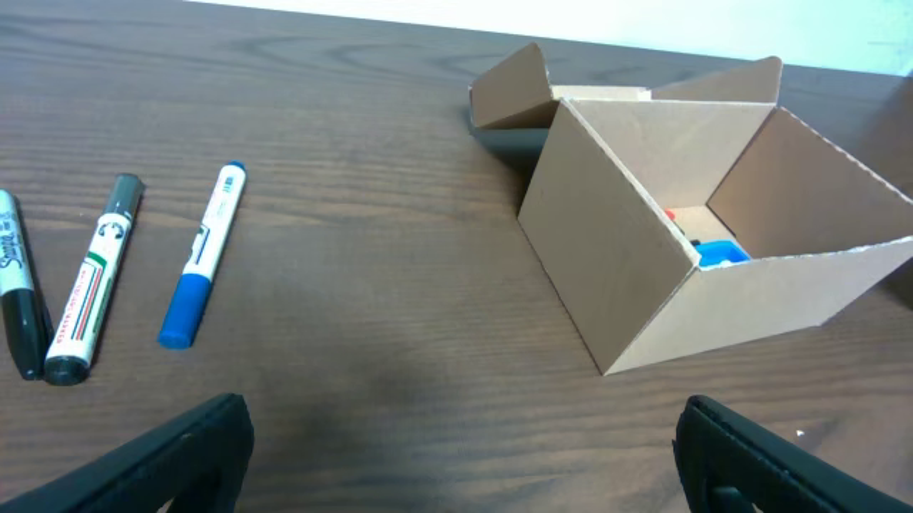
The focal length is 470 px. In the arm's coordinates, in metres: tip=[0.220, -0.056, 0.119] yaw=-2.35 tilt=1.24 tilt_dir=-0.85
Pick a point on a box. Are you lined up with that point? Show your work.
Box: pixel (692, 148)
Spot straight below the gripper: below the image
Error right in the image: about 0.195 m
Error up in the image: about 0.265 m
Image right, in the arm's axes = (cos(yaw), sin(yaw)) = (cos(-2.35), sin(-2.35)) = (-0.703, -0.711)
Image up, in the arm's axes = (-sin(yaw), cos(yaw)) = (0.711, -0.703)
Move = error right * image right + error up * image up = 0.195 * (-0.703, -0.711) + 0.265 * (0.711, -0.703) = (0.051, -0.325) m
Target = tip + move = (0.220, -0.056) + (0.051, -0.325) = (0.271, -0.381) m
Distance to move = sqrt(0.051^2 + (-0.325)^2) = 0.329 m
Lined up (within 0.02 m)? 0.329 >= 0.02, so no
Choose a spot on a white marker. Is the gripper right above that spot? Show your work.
White marker: pixel (194, 284)
Spot straight below the gripper: below the image
Error right in the image: about -0.118 m
Error up in the image: about 0.115 m
Image right, in the arm's axes = (cos(yaw), sin(yaw)) = (cos(-2.35), sin(-2.35)) = (-0.703, -0.711)
Image up, in the arm's axes = (-sin(yaw), cos(yaw)) = (0.711, -0.703)
Move = error right * image right + error up * image up = -0.118 * (-0.703, -0.711) + 0.115 * (0.711, -0.703) = (0.165, 0.003) m
Target = tip + move = (0.220, -0.056) + (0.165, 0.003) = (0.385, -0.053) m
Distance to move = sqrt(0.165^2 + 0.003^2) = 0.165 m
Lined up (within 0.02 m)? 0.165 >= 0.02, so no
